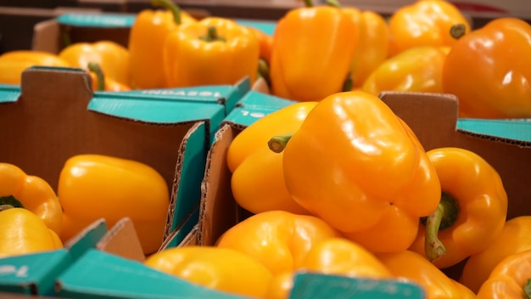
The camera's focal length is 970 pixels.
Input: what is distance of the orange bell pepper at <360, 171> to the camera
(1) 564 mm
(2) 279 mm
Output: (1) 564 mm
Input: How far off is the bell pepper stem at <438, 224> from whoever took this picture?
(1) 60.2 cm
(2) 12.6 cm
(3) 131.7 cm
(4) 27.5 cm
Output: (1) 60.2 cm
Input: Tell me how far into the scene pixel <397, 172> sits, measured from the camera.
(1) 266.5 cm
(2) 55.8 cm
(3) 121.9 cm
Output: (2) 55.8 cm
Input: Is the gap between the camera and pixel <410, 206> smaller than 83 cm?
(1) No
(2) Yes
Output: (2) Yes
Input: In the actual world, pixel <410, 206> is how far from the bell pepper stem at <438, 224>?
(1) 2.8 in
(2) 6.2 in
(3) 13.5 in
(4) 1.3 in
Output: (4) 1.3 in
